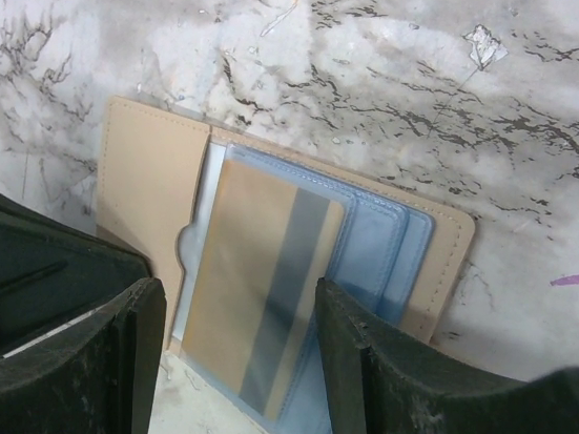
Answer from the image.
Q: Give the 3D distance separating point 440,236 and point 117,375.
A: Somewhere around 9.7 centimetres.
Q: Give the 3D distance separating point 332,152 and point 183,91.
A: Somewhere around 7.5 centimetres.
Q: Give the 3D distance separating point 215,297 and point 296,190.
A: Somewhere around 5.8 centimetres.
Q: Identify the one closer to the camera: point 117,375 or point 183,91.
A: Looks like point 117,375.
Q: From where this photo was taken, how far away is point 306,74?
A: About 15.8 centimetres from the camera.
